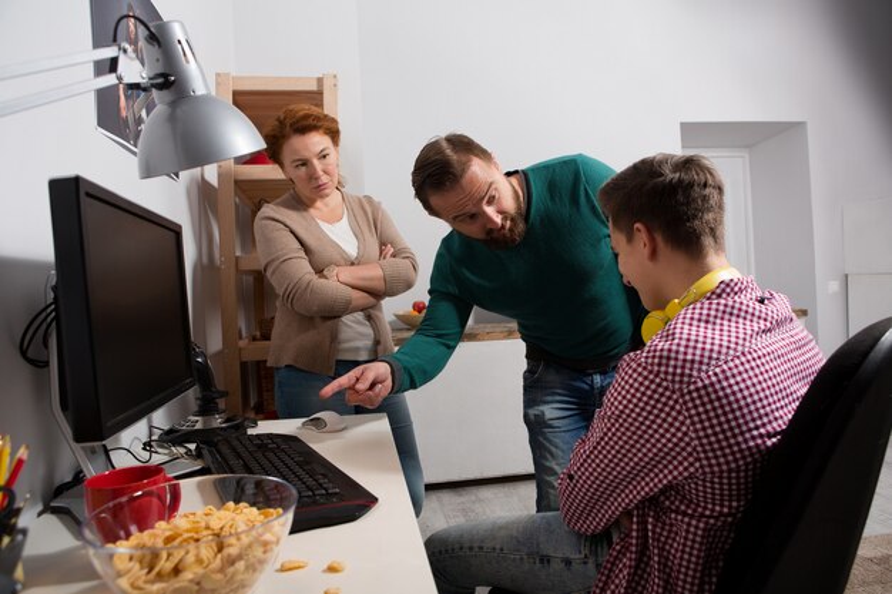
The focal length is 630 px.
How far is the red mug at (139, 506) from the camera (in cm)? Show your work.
Opposite edges: (87, 515), (178, 486)
Actual size: about 10.0 cm
Size in the image = sqrt((178 - 87)^2 + (515 - 486)^2) = 96 px
Depth = focal length * actual size / size in the image = 630 * 10.0 / 96 = 65.6 cm
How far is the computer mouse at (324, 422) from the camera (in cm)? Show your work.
Opposite edges: (301, 423), (347, 423)
Actual size: about 9.3 cm
Size in the image = 347 - 301 = 46 px
Depth = focal length * actual size / size in the image = 630 * 9.3 / 46 = 127.4 cm
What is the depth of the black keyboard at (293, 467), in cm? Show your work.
Opposite edges: (227, 433), (349, 523)
Actual size: about 23.0 cm
Size in the image = sqrt((349 - 227)^2 + (523 - 433)^2) = 152 px
Depth = focal length * actual size / size in the image = 630 * 23.0 / 152 = 95.3 cm
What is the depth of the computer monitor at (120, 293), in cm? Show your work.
Opposite edges: (81, 176), (98, 442)
Actual size: about 34.2 cm
Size in the image = sqrt((98 - 81)^2 + (442 - 176)^2) = 267 px
Depth = focal length * actual size / size in the image = 630 * 34.2 / 267 = 80.7 cm
